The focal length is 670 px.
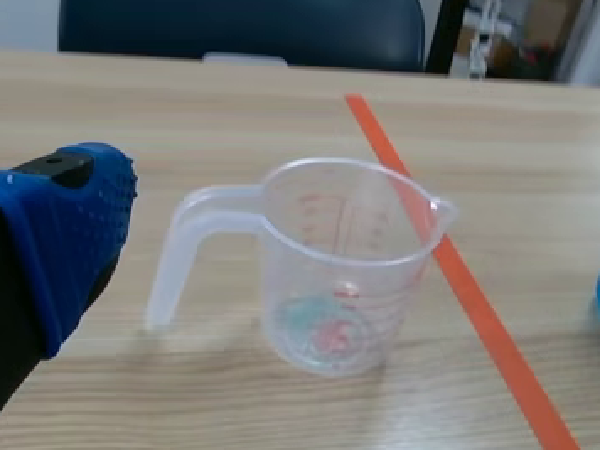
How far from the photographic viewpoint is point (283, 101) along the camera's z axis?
613 millimetres

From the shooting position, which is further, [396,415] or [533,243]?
[533,243]

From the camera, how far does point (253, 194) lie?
32.3 cm

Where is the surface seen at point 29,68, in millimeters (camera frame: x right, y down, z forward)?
(-239, -139, 591)

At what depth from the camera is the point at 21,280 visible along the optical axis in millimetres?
92

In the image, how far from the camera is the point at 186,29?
2.510 ft

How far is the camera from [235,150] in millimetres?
524

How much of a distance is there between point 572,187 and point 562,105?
0.20m

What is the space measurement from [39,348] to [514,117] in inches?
25.19

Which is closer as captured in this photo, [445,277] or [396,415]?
[396,415]

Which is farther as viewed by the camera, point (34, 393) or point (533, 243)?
point (533, 243)

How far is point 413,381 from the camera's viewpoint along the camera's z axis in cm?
35.1

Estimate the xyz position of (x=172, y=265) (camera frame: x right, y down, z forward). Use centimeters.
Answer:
(-6.2, 1.9, 33.0)

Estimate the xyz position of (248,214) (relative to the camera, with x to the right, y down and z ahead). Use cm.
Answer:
(-2.3, -0.5, 30.8)

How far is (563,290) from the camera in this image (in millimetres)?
436

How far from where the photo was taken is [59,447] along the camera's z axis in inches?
11.50

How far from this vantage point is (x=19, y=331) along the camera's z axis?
0.302 ft

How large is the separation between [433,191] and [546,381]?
0.642ft

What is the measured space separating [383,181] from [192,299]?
12.6 cm

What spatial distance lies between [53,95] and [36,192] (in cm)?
50.5

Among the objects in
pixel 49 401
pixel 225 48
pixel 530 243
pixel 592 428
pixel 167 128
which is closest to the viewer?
pixel 49 401

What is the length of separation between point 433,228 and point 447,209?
0.01 meters

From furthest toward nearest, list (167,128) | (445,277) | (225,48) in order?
(225,48) > (167,128) > (445,277)
